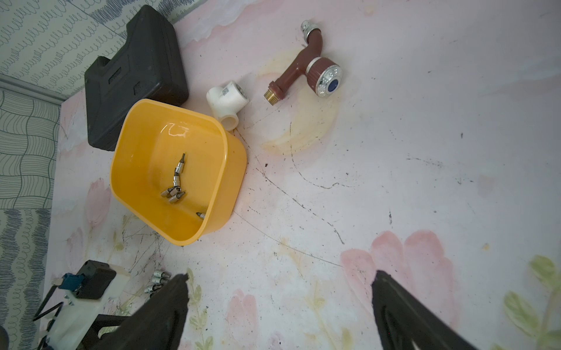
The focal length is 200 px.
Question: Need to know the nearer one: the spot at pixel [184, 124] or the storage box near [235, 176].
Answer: the storage box near [235, 176]

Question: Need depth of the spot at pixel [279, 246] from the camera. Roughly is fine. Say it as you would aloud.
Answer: twenty-six centimetres

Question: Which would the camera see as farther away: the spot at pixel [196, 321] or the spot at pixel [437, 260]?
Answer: the spot at pixel [196, 321]

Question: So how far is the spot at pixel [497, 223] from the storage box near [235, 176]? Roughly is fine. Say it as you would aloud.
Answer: twenty-eight centimetres

